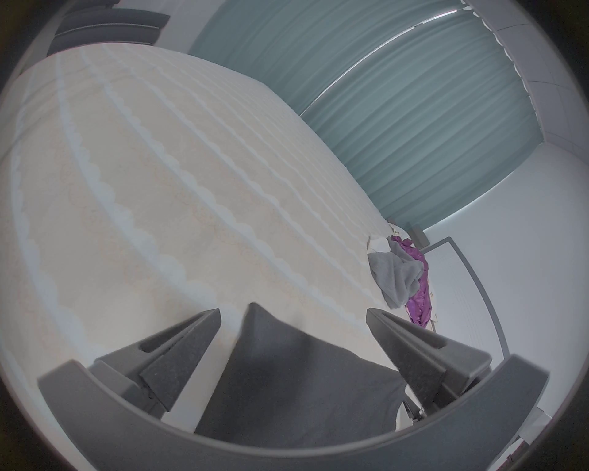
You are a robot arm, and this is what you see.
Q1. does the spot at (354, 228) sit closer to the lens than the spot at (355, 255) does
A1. Nope

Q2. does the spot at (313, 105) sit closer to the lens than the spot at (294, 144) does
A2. Nope

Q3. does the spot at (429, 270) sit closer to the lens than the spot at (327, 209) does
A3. Nope

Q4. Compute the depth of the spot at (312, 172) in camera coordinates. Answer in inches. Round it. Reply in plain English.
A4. 16 in from the camera.

